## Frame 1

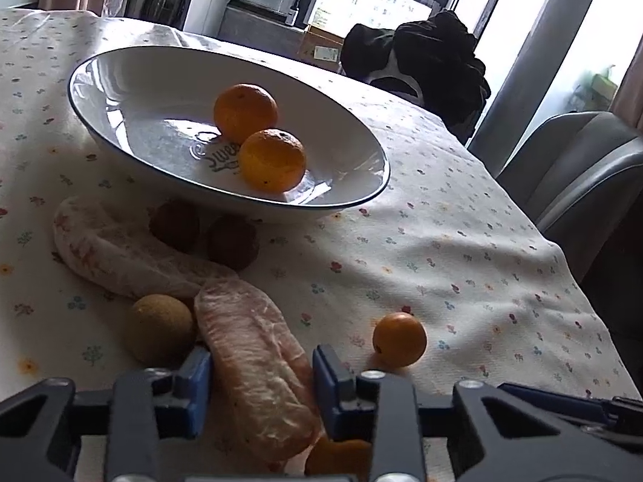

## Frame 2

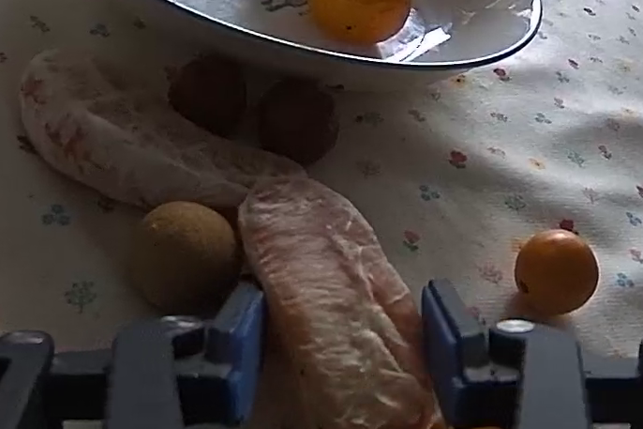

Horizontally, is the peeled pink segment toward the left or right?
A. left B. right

A

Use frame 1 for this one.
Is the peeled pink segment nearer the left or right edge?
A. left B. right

A

